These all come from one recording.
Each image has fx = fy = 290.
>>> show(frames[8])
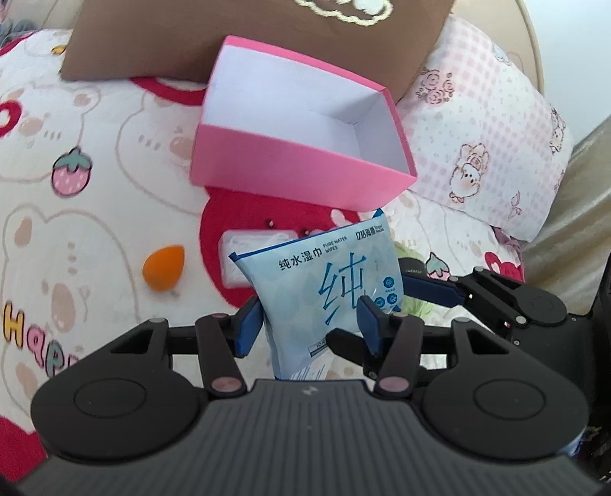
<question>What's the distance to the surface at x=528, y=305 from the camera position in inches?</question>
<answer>5.5</answer>
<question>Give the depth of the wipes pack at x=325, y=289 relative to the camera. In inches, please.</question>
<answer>6.2</answer>
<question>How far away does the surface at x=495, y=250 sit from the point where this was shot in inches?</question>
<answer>22.7</answer>
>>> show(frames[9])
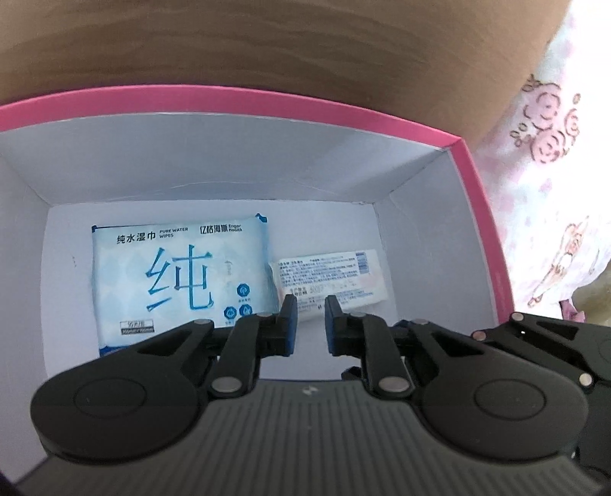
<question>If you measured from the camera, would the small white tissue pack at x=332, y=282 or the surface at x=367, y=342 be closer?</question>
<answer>surface at x=367, y=342</answer>
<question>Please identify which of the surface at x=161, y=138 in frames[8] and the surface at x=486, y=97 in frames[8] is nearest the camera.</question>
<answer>surface at x=161, y=138 in frames[8]</answer>
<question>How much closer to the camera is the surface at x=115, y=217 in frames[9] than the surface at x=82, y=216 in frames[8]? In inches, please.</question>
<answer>3.6</answer>
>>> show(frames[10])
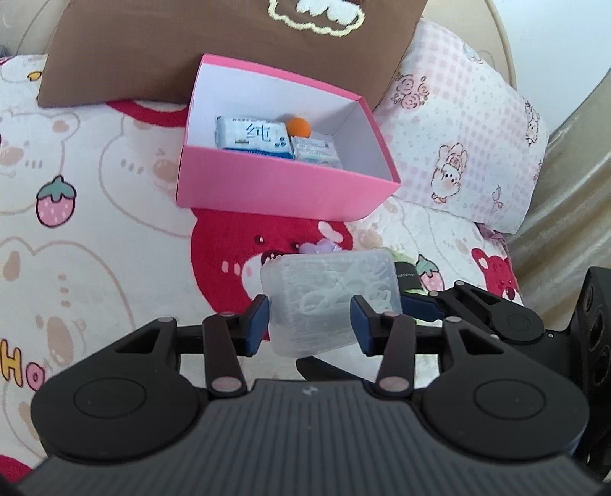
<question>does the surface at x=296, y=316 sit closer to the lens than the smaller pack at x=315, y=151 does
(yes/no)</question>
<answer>Yes</answer>
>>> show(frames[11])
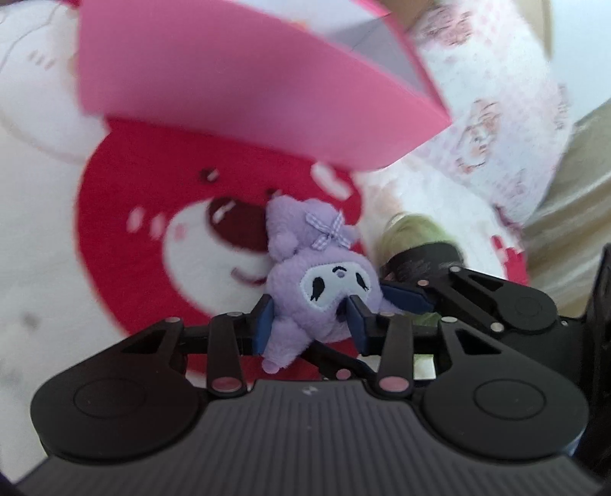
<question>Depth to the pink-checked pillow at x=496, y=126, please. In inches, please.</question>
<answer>15.7</answer>
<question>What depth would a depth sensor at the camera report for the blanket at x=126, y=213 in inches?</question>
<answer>5.7</answer>
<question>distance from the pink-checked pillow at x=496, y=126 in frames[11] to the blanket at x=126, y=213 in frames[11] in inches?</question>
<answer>21.3</answer>
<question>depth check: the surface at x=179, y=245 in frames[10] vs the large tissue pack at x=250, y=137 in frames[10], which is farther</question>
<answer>large tissue pack at x=250, y=137 in frames[10]</answer>
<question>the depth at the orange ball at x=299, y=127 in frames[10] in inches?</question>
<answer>18.2</answer>
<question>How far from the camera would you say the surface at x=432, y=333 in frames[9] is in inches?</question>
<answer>3.3</answer>
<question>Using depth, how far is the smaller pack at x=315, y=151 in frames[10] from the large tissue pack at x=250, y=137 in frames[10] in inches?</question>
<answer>4.4</answer>
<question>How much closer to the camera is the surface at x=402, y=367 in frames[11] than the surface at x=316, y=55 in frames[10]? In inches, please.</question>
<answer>12.9</answer>
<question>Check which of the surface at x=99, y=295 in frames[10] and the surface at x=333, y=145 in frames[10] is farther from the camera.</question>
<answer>surface at x=333, y=145 in frames[10]</answer>
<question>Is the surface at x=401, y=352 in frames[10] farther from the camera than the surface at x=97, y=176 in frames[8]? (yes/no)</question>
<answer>No</answer>
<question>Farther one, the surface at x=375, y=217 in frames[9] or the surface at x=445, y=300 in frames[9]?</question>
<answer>surface at x=375, y=217 in frames[9]</answer>
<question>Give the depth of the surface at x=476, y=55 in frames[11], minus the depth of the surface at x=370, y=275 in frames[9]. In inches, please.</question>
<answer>4.5</answer>
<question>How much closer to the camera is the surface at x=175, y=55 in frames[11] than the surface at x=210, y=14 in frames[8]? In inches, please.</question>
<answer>7.2</answer>
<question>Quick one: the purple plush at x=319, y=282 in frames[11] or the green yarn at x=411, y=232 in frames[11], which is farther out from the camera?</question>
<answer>green yarn</answer>
